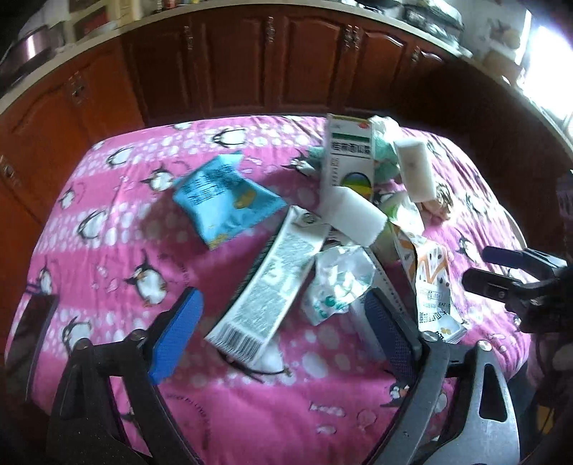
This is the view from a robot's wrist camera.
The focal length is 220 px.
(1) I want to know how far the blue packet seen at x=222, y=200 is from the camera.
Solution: ~7.9 inches.
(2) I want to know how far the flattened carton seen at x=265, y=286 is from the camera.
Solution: ~5.5 inches.
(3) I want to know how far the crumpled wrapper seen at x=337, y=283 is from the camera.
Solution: ~5.9 inches.
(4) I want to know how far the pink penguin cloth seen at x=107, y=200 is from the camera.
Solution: ~9.0 inches.
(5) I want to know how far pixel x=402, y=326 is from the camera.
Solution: ~3.0 inches.
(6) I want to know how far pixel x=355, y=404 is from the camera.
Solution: ~4.6 inches.
